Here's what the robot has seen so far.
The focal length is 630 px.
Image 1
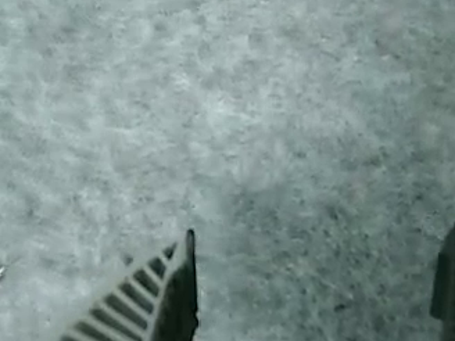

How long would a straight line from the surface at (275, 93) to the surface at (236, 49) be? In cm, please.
Estimated: 1.4 cm.
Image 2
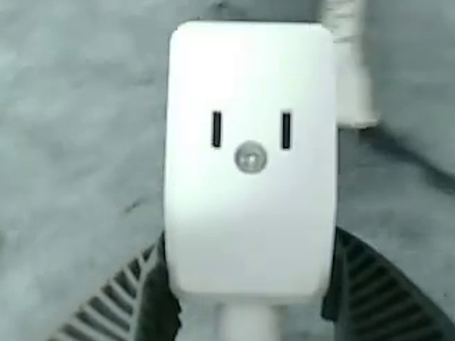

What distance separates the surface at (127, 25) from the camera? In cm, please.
About 17.1 cm.
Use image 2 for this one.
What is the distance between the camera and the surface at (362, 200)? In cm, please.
That's 17.5 cm.
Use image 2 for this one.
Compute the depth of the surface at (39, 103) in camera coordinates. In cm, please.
17.5 cm.
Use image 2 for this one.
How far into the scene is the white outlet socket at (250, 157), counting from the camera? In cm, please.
Estimated at 11.0 cm.
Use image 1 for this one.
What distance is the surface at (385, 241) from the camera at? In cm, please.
About 14.7 cm.
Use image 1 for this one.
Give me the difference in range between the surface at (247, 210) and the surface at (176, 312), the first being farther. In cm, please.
The surface at (247, 210) sits 3.7 cm further back.
